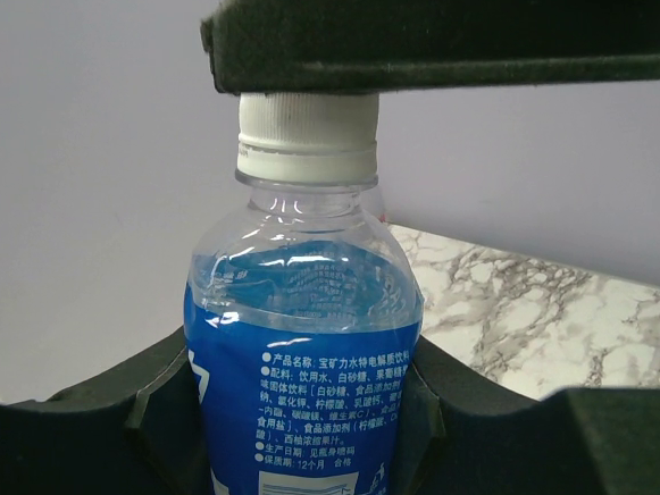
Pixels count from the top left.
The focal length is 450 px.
Please report the distance between the lens and the surface at (349, 460). In millimetres, please.
Answer: Estimated at 91 millimetres.
Please report the distance between the lens and the surface at (369, 200). In millimetres, please.
Answer: Estimated at 1031 millimetres.
Please report the distance between the lens and the surface at (454, 3). In millimetres, please.
Answer: Estimated at 74 millimetres.
Please report the distance between the lens and the surface at (510, 177). In millimetres, please.
Answer: Estimated at 808 millimetres.
